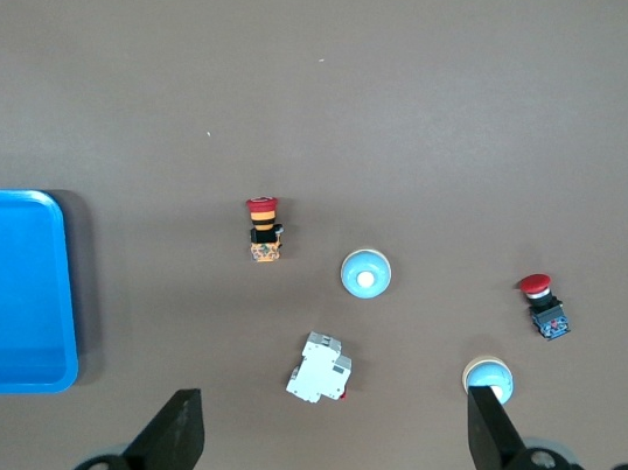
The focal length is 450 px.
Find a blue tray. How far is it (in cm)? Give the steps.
Position in the image: (30, 320)
Opposite edges: (33, 191), (33, 392)
Size in pixels = 392 - 191 = 201 px
Real size ≈ 26.2 cm
Distance from the camera = focal length * real size / size in pixels = 450 * 26.2 / 201 = 58.7 cm
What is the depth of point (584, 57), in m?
0.544
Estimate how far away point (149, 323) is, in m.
0.599
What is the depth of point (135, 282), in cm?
59.1
